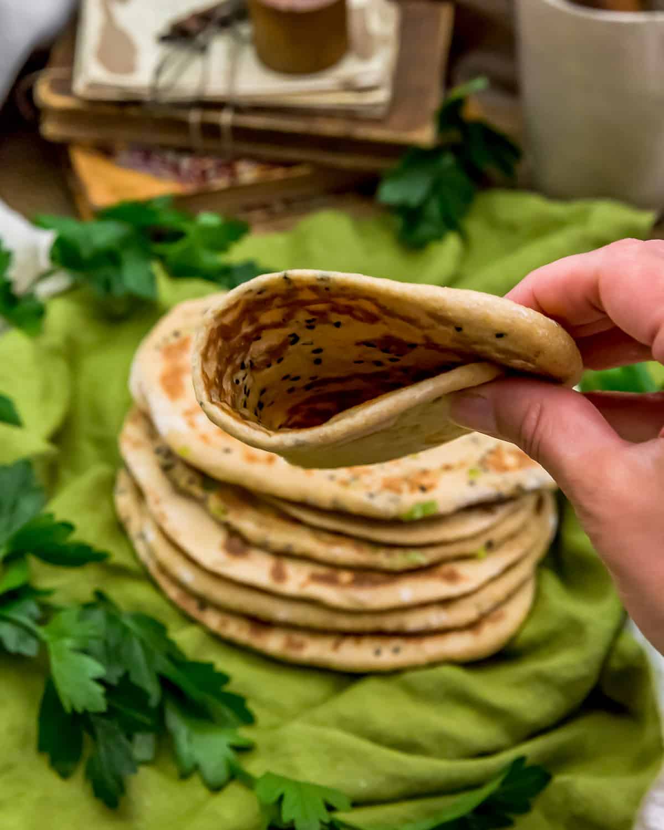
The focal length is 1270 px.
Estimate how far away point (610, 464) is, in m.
0.340
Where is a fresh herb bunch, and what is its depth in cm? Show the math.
Pixel: (446, 171)
Edge pixels: (399, 237), (487, 83)
Apparent span = sqrt((487 - 399)^2 + (237 - 83)^2) = 177 px
Real span ≈ 8.7 cm
Distance from the camera = focal length * real span / apparent span = 1270 * 8.7 / 177 = 62.4 cm
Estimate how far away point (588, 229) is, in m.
0.592
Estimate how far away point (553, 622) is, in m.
0.470
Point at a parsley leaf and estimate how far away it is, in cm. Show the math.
Pixel: (145, 243)
Edge pixels: (51, 250), (253, 263)
Apparent span = sqrt((253 - 51)^2 + (263 - 250)^2) = 202 px
Real span ≈ 9.1 cm
Distance from the camera = focal length * real span / apparent span = 1270 * 9.1 / 202 = 57.2 cm
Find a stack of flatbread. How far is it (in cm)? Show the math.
Pixel: (328, 530)
Edge pixels: (125, 467), (530, 597)
Apparent span = sqrt((530 - 125)^2 + (597 - 467)^2) = 425 px
Real span ≈ 15.7 cm
Distance from the camera = focal length * real span / apparent span = 1270 * 15.7 / 425 = 46.9 cm
